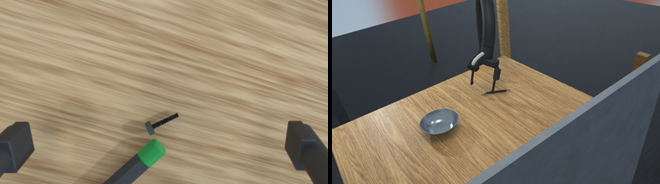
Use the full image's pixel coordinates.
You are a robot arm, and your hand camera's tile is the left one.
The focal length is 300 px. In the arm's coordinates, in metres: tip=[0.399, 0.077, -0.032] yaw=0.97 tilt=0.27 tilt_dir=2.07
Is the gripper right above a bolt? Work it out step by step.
Bolt: pixel (159, 123)
Where the gripper would land: (157, 111)
Error right in the picture ≈ 0.000 m
Error up in the picture ≈ -0.006 m
Picture right, in the arm's axes = (cos(yaw), sin(yaw)) = (cos(0.97), sin(0.97)) = (0.565, 0.825)
Picture up, in the arm's axes = (-sin(yaw), cos(yaw)) = (-0.825, 0.565)
Move = error right × picture right + error up × picture up = 0.000 × (0.565, 0.825) + (-0.006) × (-0.825, 0.565) = (0.005, -0.003) m
Goal = tip + move = (0.399, 0.077) + (0.005, -0.003) = (0.404, 0.074) m
Distance to move = √(0.005² + (-0.003)²) = 0.006 m
Lined up (within 0.02 m)? 0.006 < 0.02, so yes
